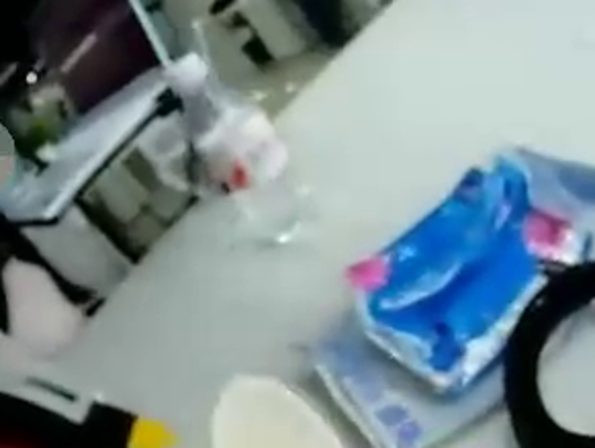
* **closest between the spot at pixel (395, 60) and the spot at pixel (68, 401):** The spot at pixel (68, 401)
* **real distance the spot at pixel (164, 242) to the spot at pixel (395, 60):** 41 cm
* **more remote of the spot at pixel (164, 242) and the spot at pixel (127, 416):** The spot at pixel (164, 242)
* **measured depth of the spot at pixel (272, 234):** 39 cm
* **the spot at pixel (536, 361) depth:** 17 cm
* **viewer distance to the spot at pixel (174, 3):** 412 cm
